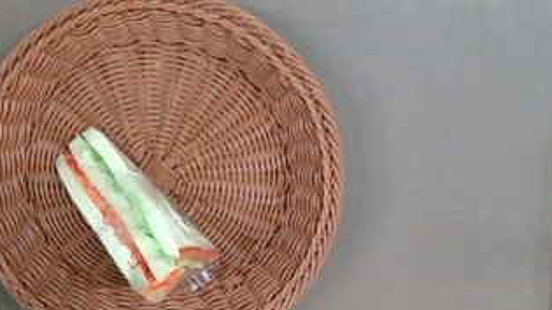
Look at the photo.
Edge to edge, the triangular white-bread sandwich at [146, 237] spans 5.6 cm.
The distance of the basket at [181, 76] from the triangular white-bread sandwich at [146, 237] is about 14.2 cm.
